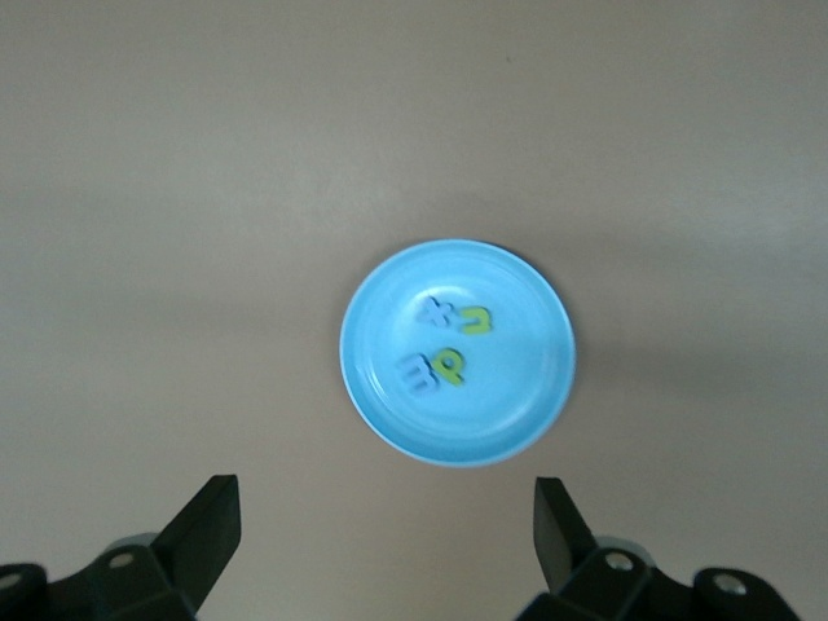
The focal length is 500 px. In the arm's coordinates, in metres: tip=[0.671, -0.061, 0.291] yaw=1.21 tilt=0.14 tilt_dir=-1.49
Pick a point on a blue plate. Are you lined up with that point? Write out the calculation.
Blue plate: pixel (458, 342)
Where the gripper would land: (446, 339)
Offset right in the image ≈ 0.011 m
Offset up in the image ≈ -0.002 m
Image right, in the arm's axes = (cos(yaw), sin(yaw)) = (cos(1.21), sin(1.21)) = (0.353, 0.936)
Image up, in the arm's axes = (-sin(yaw), cos(yaw)) = (-0.936, 0.353)
Move = offset right × image right + offset up × image up = 0.011 × (0.353, 0.936) + (-0.002) × (-0.936, 0.353) = (0.006, 0.010) m
Target = tip + move = (0.671, -0.061) + (0.006, 0.010) = (0.677, -0.051) m
Length of the move = √(0.006² + 0.010²) = 0.012 m
Lined up (within 0.02 m)? 0.012 < 0.02, so yes
